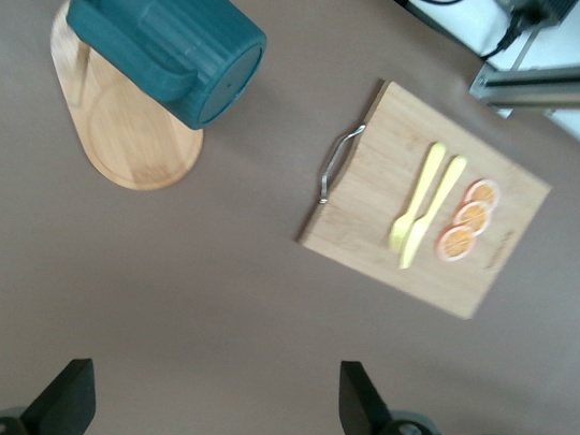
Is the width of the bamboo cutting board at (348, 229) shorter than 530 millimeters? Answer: yes
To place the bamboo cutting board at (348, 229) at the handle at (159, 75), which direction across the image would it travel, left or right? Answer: left
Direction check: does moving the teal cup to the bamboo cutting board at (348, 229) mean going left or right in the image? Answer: right
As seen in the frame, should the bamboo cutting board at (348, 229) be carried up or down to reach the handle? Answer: up
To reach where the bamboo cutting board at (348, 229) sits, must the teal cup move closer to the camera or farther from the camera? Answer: farther
